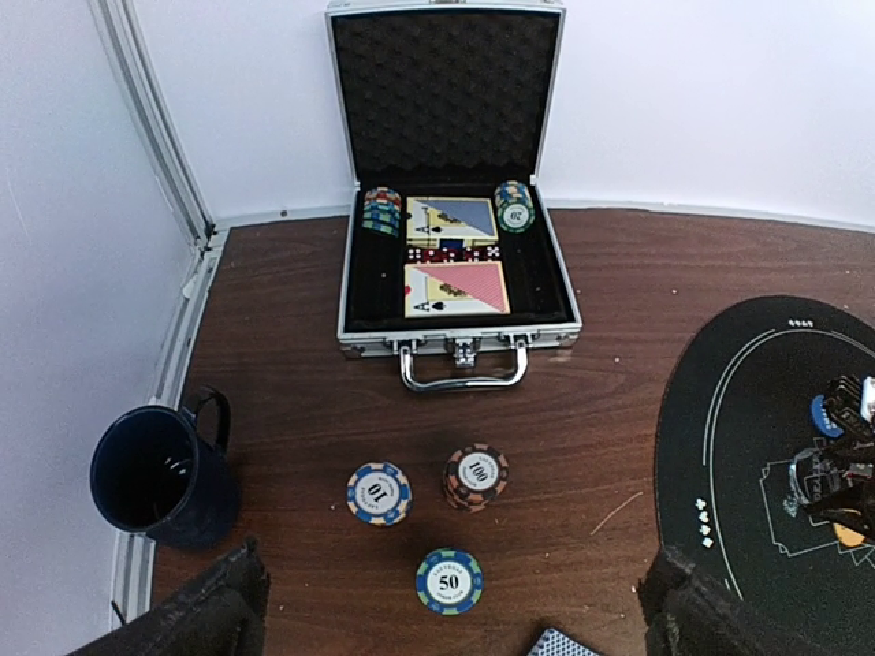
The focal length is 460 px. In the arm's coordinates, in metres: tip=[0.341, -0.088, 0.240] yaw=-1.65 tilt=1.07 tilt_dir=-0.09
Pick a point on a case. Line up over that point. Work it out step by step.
Case: pixel (445, 82)
Going straight down, the gripper lands at: (445, 621)
Offset right in the picture ~ -0.008 m
Offset up in the picture ~ 0.410 m
Picture right, in the arm's axes = (cos(yaw), sin(yaw)) = (cos(-1.65), sin(-1.65)) = (-0.079, -0.997)
Picture up, in the arm's axes = (-sin(yaw), cos(yaw)) = (0.997, -0.079)
Move = offset right * picture right + offset up * picture up = -0.008 * (-0.079, -0.997) + 0.410 * (0.997, -0.079) = (0.409, -0.024) m
Goal = tip + move = (0.341, -0.088) + (0.409, -0.024) = (0.750, -0.112) m
Length of the move = sqrt(0.409**2 + (-0.024)**2) = 0.410 m
Lined up already (within 0.02 m)? 0.410 >= 0.02, so no
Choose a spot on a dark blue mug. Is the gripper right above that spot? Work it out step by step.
Dark blue mug: pixel (162, 484)
Going straight down, the gripper lands at: (445, 621)
Offset right in the picture ~ -0.230 m
Offset up in the picture ~ 0.079 m
Picture right, in the arm's axes = (cos(yaw), sin(yaw)) = (cos(-1.65), sin(-1.65)) = (-0.079, -0.997)
Picture up, in the arm's axes = (-sin(yaw), cos(yaw)) = (0.997, -0.079)
Move = offset right * picture right + offset up * picture up = -0.230 * (-0.079, -0.997) + 0.079 * (0.997, -0.079) = (0.097, 0.223) m
Goal = tip + move = (0.341, -0.088) + (0.097, 0.223) = (0.438, 0.135) m
Length of the move = sqrt(0.097**2 + 0.223**2) = 0.243 m
Lined up (within 0.02 m)? 0.243 >= 0.02, so no
